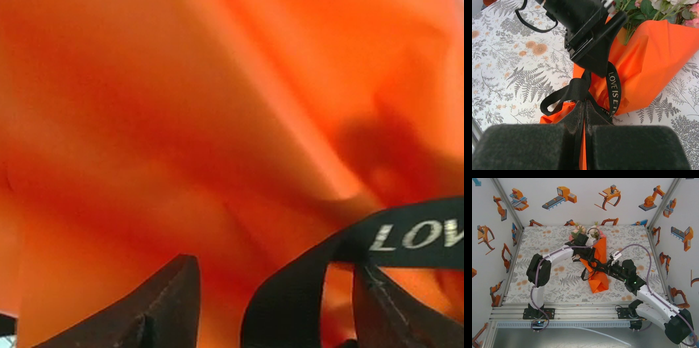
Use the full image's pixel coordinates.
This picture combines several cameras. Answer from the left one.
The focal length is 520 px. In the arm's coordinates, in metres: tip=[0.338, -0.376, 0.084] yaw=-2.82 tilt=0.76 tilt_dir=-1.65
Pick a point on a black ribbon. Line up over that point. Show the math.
Black ribbon: pixel (460, 236)
Spot straight below the gripper: (274, 268)
Error right in the image ≈ 0.048 m
Error up in the image ≈ 0.010 m
Image right, in the arm's axes = (cos(yaw), sin(yaw)) = (cos(-2.82), sin(-2.82)) = (-0.949, -0.316)
Image up, in the arm's axes = (-sin(yaw), cos(yaw)) = (0.316, -0.949)
Move = error right × image right + error up × image up = 0.048 × (-0.949, -0.316) + 0.010 × (0.316, -0.949) = (-0.042, -0.025) m
New position = tip + move = (0.338, -0.376) + (-0.042, -0.025) = (0.296, -0.401) m
Distance to move = √((-0.042)² + (-0.025)²) = 0.049 m
Lined up already (within 0.02 m)? 0.049 ≥ 0.02, so no
